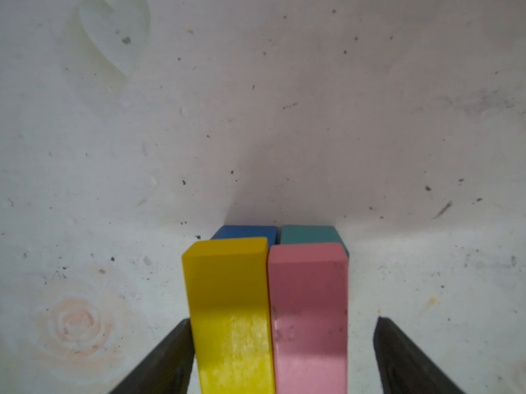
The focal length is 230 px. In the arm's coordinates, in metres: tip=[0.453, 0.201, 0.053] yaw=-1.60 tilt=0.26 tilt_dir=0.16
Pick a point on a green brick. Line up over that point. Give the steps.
Green brick: pixel (297, 231)
Spot straight below the gripper: (282, 331)
Offset right in the picture ~ 0.005 m
Offset up in the picture ~ 0.030 m
Picture right, in the arm's axes = (cos(yaw), sin(yaw)) = (cos(-1.60), sin(-1.60)) = (-0.029, -1.000)
Picture up, in the arm's axes = (-sin(yaw), cos(yaw)) = (1.000, -0.029)
Move = offset right * picture right + offset up * picture up = 0.005 * (-0.029, -1.000) + 0.030 * (1.000, -0.029) = (0.030, -0.006) m
New position = tip + move = (0.453, 0.201) + (0.030, -0.006) = (0.483, 0.195) m
Distance to move = sqrt(0.030**2 + (-0.006)**2) = 0.031 m
Lined up already (within 0.02 m)? 0.031 >= 0.02, so no
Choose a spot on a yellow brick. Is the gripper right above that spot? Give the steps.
Yellow brick: pixel (226, 264)
Spot straight below the gripper: (282, 331)
Offset right in the picture ~ -0.020 m
Offset up in the picture ~ 0.031 m
Picture right, in the arm's axes = (cos(yaw), sin(yaw)) = (cos(-1.60), sin(-1.60)) = (-0.029, -1.000)
Picture up, in the arm's axes = (-sin(yaw), cos(yaw)) = (1.000, -0.029)
Move = offset right * picture right + offset up * picture up = -0.020 * (-0.029, -1.000) + 0.031 * (1.000, -0.029) = (0.032, 0.019) m
New position = tip + move = (0.453, 0.201) + (0.032, 0.019) = (0.485, 0.220) m
Distance to move = sqrt(0.032**2 + 0.019**2) = 0.037 m
Lined up (within 0.02 m)? 0.037 >= 0.02, so no
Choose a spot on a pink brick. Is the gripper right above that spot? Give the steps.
Pink brick: pixel (308, 269)
Spot straight below the gripper: (282, 331)
Offset right in the picture ~ 0.009 m
Offset up in the picture ~ 0.029 m
Picture right, in the arm's axes = (cos(yaw), sin(yaw)) = (cos(-1.60), sin(-1.60)) = (-0.029, -1.000)
Picture up, in the arm's axes = (-sin(yaw), cos(yaw)) = (1.000, -0.029)
Move = offset right * picture right + offset up * picture up = 0.009 * (-0.029, -1.000) + 0.029 * (1.000, -0.029) = (0.029, -0.010) m
New position = tip + move = (0.453, 0.201) + (0.029, -0.010) = (0.482, 0.191) m
Distance to move = sqrt(0.029**2 + (-0.010)**2) = 0.031 m
Lined up (within 0.02 m)? 0.031 >= 0.02, so no
